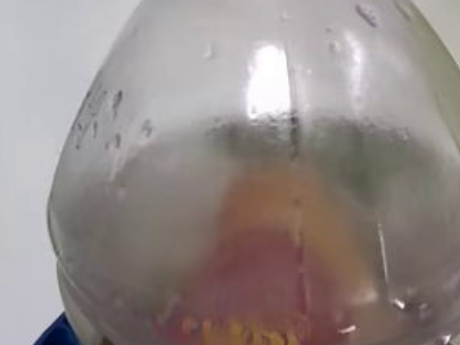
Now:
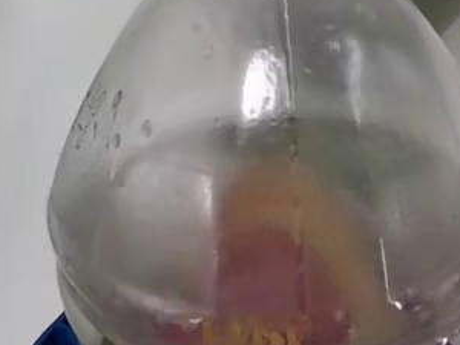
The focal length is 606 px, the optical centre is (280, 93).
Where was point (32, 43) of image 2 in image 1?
out of view
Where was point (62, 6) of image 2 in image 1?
out of view
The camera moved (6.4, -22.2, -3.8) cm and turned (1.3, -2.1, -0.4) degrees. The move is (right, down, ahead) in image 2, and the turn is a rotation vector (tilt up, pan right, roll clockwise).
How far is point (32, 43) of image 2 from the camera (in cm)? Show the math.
In image 1: out of view, so can't triangulate
Estimated depth ≈ 48.7 cm
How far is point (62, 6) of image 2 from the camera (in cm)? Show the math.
In image 1: out of view, so can't triangulate
Estimated depth ≈ 49.8 cm
